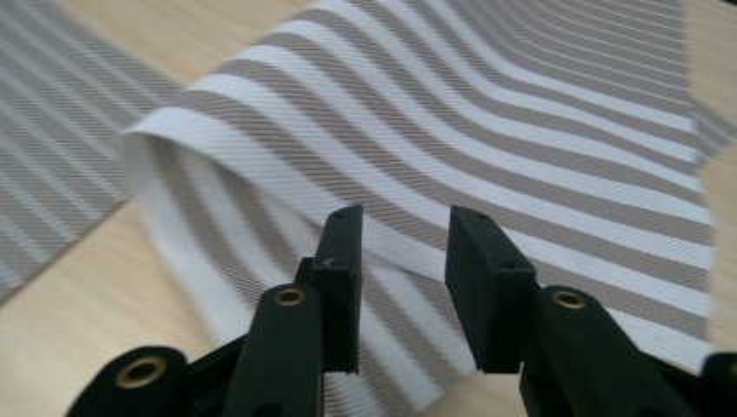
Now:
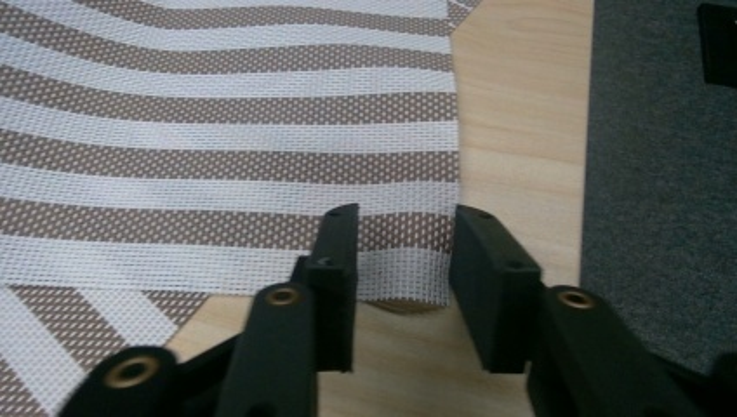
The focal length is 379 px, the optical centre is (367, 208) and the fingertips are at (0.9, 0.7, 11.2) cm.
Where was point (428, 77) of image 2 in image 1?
[673, 176]
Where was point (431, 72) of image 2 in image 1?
[677, 173]
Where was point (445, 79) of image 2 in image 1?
[688, 179]
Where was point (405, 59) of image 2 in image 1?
[656, 157]
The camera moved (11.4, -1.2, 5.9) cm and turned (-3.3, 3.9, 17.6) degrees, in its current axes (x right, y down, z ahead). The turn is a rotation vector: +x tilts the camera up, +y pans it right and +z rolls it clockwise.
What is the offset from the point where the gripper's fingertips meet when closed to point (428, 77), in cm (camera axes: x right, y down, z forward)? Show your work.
Same point in image 1: (673, 176)
Lens distortion: small
Corrected for the turn = (673, 176) rotated by (3.3, -3.9, -17.6) degrees = (611, 72)
Disparity in x = 611 - 428 = 183 px
Pixels from centre = 611 - 367 = 244 px
Depth = (focal length * move right - pixels from centre * move ahead) / disparity = (379 * 11.4 - 244 * 5.9) / 183 = (4320.6 - 1439.6) / 183 = 2881 / 183 = 15.7 cm
Right of the camera = (x - centre x) * depth / focal length = (428 - 367) * 15.7 / 379 = 2.5 cm
Down from the camera = (y - centre y) * depth / focal length = (77 - 208) * 15.7 / 379 = -5.4 cm
Offset = (right, down, depth) - fingertips = (2.5, -5.4, 15.7) - (0.9, 0.7, 11.2) = (1.6, -6.1, 4.5) cm
Would closing now pinch that exact spot? no
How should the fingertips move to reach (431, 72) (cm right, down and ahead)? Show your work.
Same point in image 1: (677, 173)
Lens distortion: small
Corrected for the turn = (677, 173) rotated by (3.3, -3.9, -17.6) degrees = (613, 68)
Disparity in x = 613 - 431 = 182 px
Pixels from centre = 613 - 367 = 246 px
Depth = (focal length * move right - pixels from centre * move ahead) / disparity = (379 * 11.4 - 246 * 5.9) / 182 = (4320.6 - 1451.4) / 182 = 2869.2 / 182 = 15.8 cm
Right of the camera = (x - centre x) * depth / focal length = (431 - 367) * 15.8 / 379 = 2.7 cm
Down from the camera = (y - centre y) * depth / focal length = (72 - 208) * 15.8 / 379 = -5.7 cm
Offset = (right, down, depth) - fingertips = (2.7, -5.7, 15.8) - (0.9, 0.7, 11.2) = (1.8, -6.4, 4.6) cm
Would closing now pinch that exact spot? no
